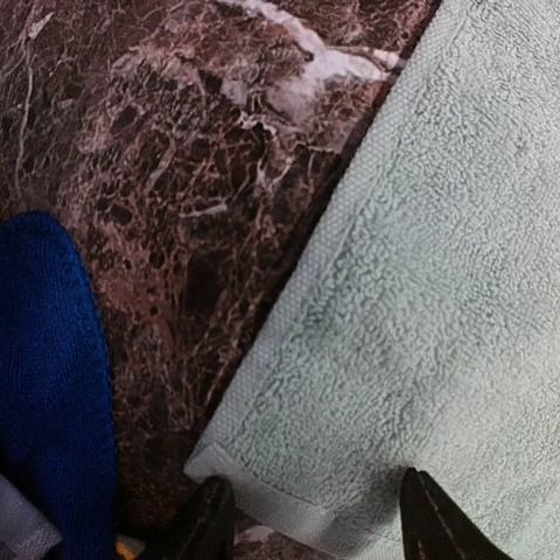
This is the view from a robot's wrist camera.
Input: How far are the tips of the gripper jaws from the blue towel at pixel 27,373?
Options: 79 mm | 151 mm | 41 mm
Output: 79 mm
